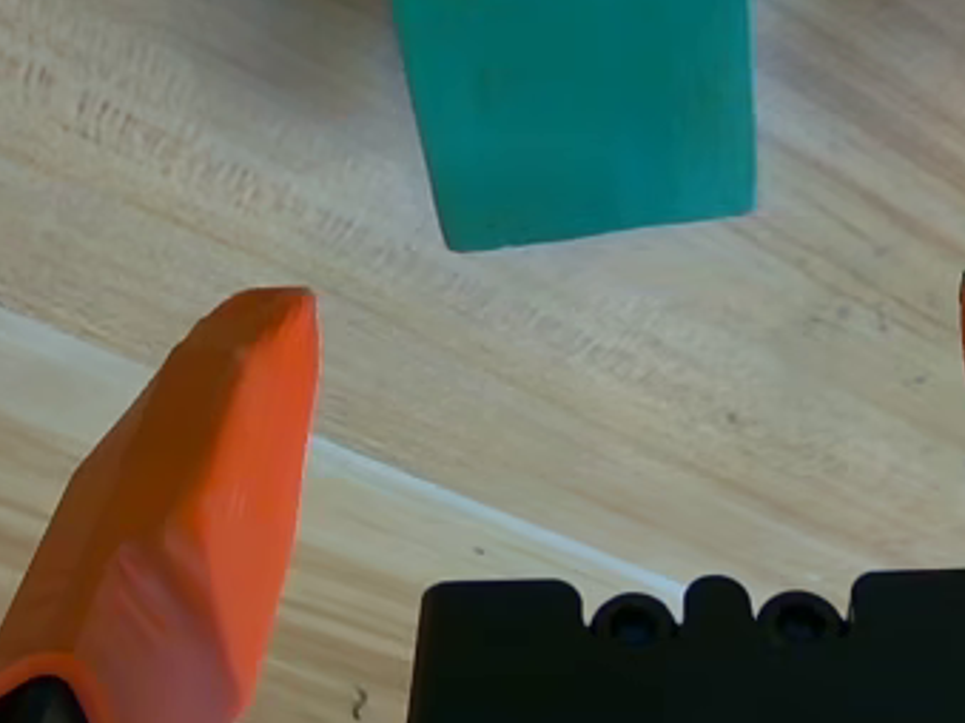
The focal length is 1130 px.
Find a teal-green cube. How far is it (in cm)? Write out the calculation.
Position in the image: (570, 9)
Endpoints: (404, 62), (748, 15)
Size in the image = sqrt((748 - 404)**2 + (62 - 15)**2) = 347 px
Actual size ~ 4.0 cm
Distance from the camera = focal length * actual size / size in the image = 1130 * 4.0 / 347 = 13.0 cm
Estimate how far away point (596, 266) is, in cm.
19.6
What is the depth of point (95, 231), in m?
0.19
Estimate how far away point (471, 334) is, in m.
0.20
